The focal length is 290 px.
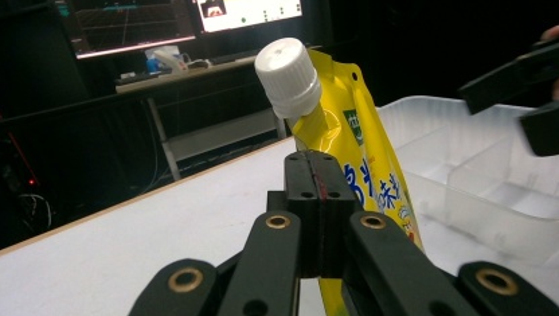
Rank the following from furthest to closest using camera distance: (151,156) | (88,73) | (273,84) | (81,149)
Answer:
1. (151,156)
2. (81,149)
3. (88,73)
4. (273,84)

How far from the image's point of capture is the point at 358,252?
65 mm

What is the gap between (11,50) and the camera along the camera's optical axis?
1345 mm

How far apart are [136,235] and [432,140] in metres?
0.414

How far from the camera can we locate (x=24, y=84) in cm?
139.1

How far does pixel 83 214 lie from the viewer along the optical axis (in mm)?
1650

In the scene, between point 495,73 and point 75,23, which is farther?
point 75,23

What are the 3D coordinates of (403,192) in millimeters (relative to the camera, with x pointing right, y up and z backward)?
(82, -23, -191)

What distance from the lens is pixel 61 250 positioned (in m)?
0.382

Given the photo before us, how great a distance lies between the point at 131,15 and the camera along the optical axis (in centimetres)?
129.2

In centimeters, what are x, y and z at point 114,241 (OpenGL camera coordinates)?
(-21.7, -11.0, -38.1)

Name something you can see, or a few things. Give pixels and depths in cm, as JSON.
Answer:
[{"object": "pouch", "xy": [370, 172], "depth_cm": 17.0}]

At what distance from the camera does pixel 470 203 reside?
27.0 centimetres

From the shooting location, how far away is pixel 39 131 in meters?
1.530

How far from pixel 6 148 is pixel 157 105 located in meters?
0.831

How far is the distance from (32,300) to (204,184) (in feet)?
0.818

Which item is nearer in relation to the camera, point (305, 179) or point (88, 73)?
point (305, 179)

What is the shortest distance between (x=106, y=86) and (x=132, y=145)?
1.257 feet
